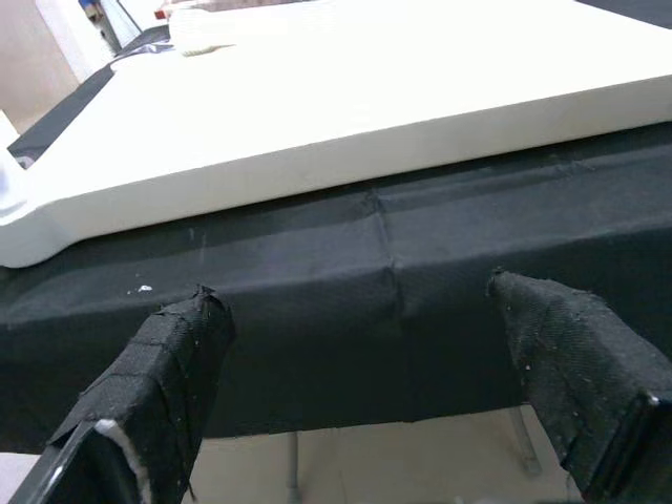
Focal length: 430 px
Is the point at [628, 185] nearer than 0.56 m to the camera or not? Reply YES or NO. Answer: YES
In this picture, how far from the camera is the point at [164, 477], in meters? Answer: 0.069 m
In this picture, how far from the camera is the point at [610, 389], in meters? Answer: 0.064 m
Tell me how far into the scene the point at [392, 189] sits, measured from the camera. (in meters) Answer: 0.283 m
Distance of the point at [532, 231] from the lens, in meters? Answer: 0.233 m
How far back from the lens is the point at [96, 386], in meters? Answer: 0.065 m
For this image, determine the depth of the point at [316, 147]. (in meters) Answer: 0.280 m
